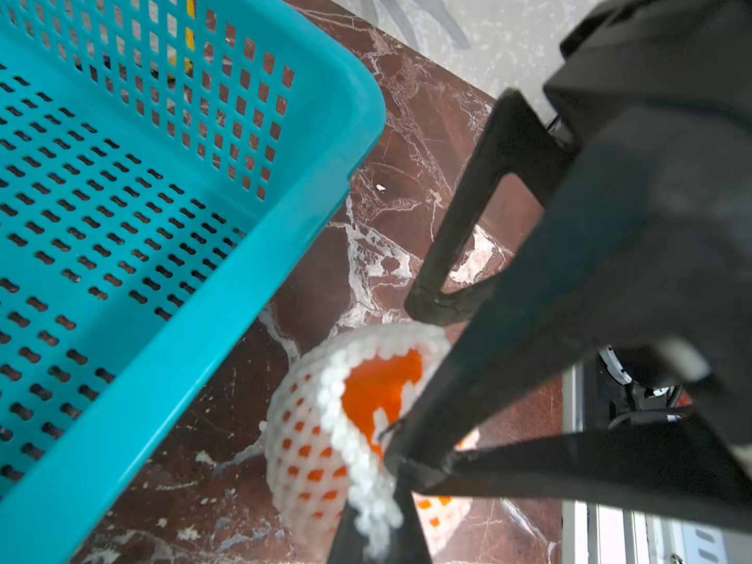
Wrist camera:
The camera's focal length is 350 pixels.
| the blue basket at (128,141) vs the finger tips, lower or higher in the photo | Higher. |
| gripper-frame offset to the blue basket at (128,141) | Left by 155 millimetres, then up by 70 millimetres, then forward by 170 millimetres. |
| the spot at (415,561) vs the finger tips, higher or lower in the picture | Lower. |
